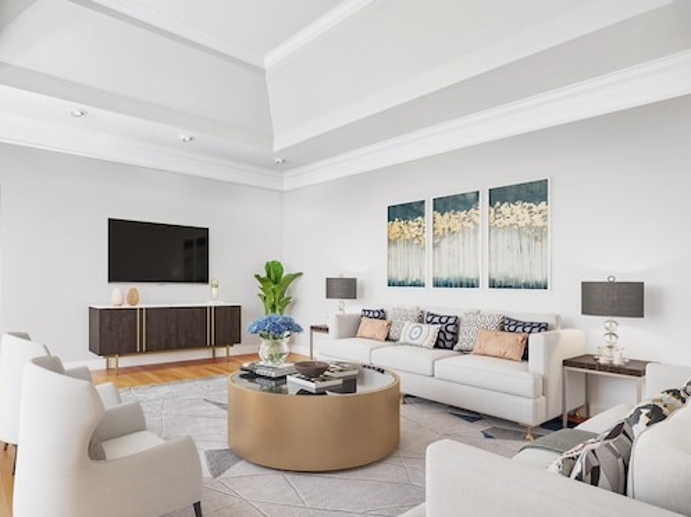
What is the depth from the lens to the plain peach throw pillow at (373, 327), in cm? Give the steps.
Edge pixels: (358, 327), (389, 332)
Actual size across the line of sight ≈ 35.4 cm
Size in the image = √((389 − 358)² + (332 − 327)²) = 31 px
Focal length ≈ 460 px
Distance from the camera = focal length × actual size / size in the image = 460 × 35.4 / 31 = 525.3 cm
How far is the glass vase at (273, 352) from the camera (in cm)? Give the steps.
Edge pixels: (258, 351), (288, 351)
Actual size across the line of sight ≈ 22.5 cm
Size in the image = 288 − 258 = 30 px
Distance from the camera = focal length × actual size / size in the image = 460 × 22.5 / 30 = 345.0 cm
